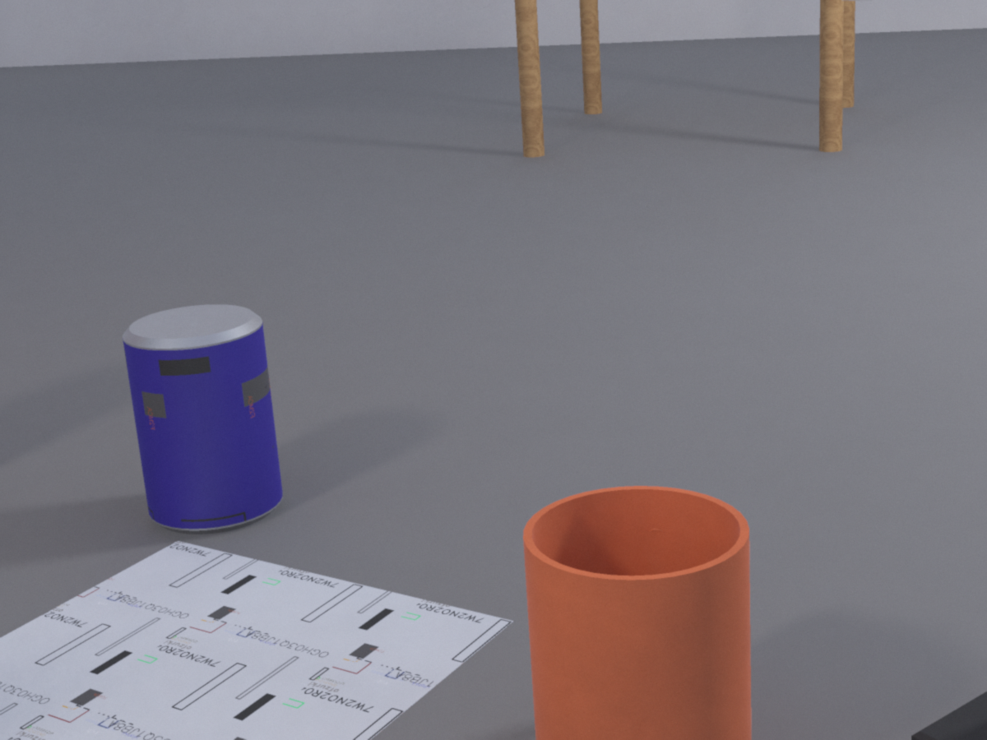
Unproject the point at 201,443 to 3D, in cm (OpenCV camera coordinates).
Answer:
(-15.3, 3.9, 74.8)

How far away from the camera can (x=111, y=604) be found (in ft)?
2.274

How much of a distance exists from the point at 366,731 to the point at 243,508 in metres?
0.224

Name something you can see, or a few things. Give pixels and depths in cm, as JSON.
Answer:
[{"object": "mug", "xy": [639, 626], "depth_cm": 46.1}]

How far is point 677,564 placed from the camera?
1.741ft

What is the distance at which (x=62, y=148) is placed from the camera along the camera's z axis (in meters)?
2.228

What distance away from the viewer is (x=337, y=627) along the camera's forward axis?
65.6 cm

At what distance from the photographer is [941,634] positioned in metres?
0.615

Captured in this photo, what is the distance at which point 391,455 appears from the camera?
0.863 metres

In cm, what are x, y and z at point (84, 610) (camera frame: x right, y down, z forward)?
(-19.8, 11.6, 68.9)

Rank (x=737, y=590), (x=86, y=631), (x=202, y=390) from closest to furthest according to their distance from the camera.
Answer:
(x=737, y=590), (x=86, y=631), (x=202, y=390)

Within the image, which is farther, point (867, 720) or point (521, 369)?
point (521, 369)

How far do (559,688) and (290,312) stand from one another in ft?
2.480

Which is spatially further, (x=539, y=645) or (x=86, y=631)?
(x=86, y=631)

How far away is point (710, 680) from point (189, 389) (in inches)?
14.27

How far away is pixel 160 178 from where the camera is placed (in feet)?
6.203

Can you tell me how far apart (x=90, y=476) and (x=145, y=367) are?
0.150 meters

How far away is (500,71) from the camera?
2879 mm
